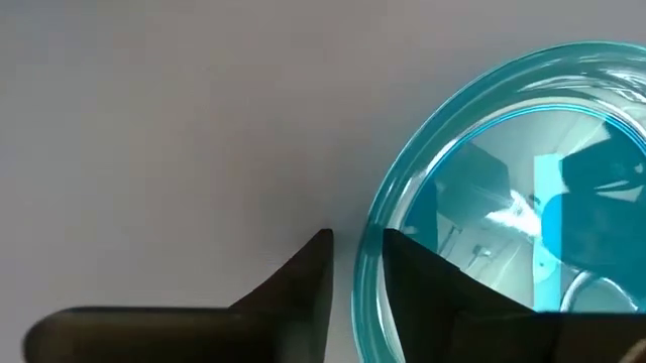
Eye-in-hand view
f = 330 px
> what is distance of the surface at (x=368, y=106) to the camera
~10.4 centimeters.
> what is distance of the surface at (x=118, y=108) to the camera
~8.8 centimeters.
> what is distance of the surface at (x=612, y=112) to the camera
~12.7 centimeters.
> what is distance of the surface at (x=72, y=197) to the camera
~9.0 centimeters.
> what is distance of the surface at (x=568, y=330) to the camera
~3.5 centimeters.
